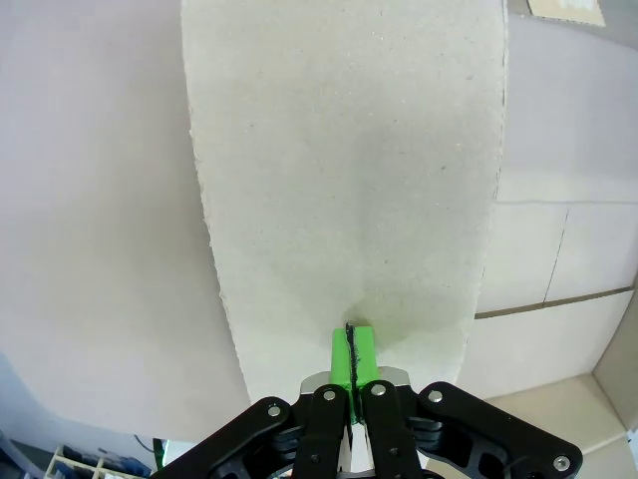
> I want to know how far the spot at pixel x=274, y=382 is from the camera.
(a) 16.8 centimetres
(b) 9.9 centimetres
a
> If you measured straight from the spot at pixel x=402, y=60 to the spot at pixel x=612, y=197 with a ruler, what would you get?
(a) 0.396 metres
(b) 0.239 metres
b
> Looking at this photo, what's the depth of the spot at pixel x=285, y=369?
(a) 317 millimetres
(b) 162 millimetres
b
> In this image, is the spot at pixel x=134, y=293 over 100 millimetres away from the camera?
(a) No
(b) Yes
b
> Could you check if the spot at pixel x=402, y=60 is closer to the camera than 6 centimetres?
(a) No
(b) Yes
a
